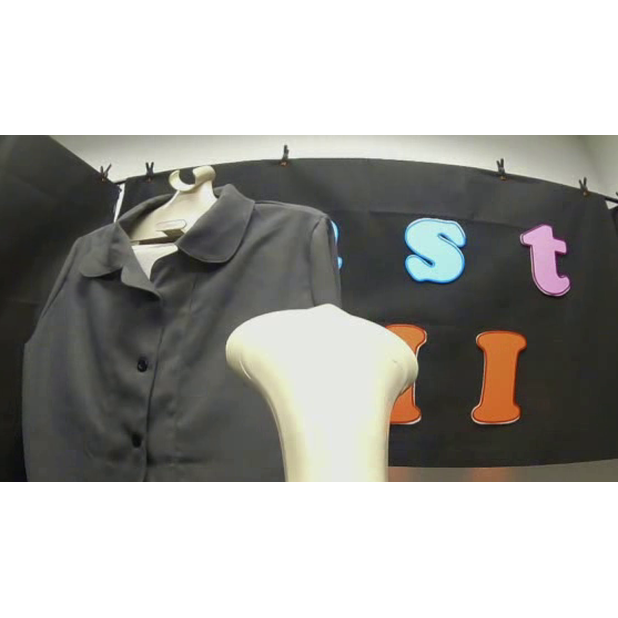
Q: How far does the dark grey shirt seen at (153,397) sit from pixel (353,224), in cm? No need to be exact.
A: 101
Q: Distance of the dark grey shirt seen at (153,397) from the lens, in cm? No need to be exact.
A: 38
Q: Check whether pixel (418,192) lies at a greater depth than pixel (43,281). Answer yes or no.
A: yes
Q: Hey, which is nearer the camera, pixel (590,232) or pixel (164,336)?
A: pixel (164,336)
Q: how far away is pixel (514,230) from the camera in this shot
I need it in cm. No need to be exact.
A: 116
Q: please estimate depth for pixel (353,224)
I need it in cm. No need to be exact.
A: 123
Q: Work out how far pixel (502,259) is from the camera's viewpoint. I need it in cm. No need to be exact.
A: 113
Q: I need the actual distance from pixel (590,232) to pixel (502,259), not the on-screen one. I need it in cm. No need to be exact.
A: 50
